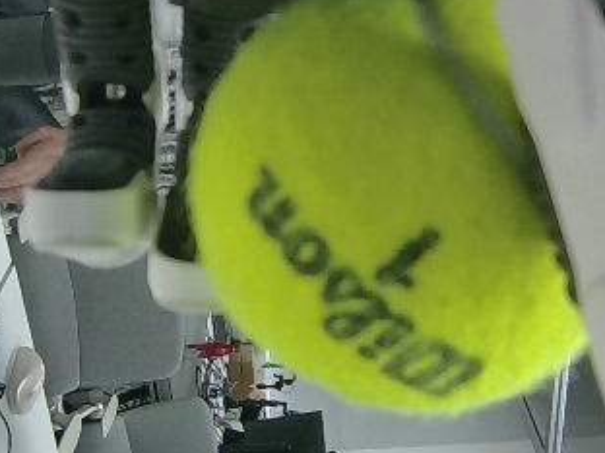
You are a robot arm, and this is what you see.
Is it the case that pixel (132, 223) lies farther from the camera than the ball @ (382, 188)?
yes
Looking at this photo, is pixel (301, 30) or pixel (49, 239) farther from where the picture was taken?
pixel (49, 239)
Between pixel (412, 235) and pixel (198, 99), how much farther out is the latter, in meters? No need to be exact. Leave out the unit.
0.04
